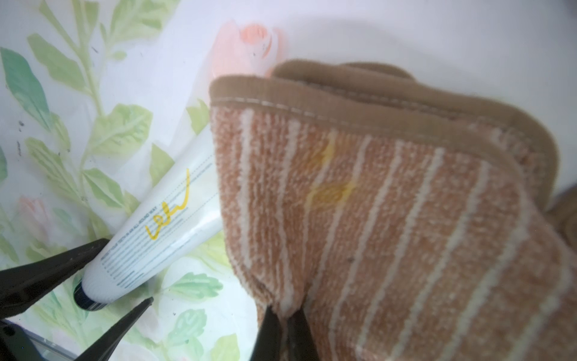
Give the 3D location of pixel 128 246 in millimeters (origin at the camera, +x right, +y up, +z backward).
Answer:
(-103, -38, -134)

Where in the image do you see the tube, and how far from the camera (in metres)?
(163, 224), 0.125 metres

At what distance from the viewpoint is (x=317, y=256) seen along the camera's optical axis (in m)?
0.092

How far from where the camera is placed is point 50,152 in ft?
0.493

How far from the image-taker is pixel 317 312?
0.090 metres

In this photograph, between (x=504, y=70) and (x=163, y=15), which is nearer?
(x=504, y=70)

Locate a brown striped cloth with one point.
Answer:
(390, 219)

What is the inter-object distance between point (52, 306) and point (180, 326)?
6.47 inches

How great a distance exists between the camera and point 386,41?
0.084m

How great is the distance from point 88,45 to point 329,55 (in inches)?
5.50

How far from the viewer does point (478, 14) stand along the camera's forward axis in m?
0.075

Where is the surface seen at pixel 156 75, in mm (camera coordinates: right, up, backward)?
(-72, 58, -114)

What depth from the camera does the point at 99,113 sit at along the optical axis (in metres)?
0.130

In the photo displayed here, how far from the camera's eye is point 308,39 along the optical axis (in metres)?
0.091

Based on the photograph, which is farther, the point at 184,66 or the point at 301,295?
the point at 184,66

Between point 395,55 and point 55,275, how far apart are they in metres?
0.232

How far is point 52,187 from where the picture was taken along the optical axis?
160 mm

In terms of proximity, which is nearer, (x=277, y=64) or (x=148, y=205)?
(x=277, y=64)

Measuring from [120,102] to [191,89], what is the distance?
0.051 meters
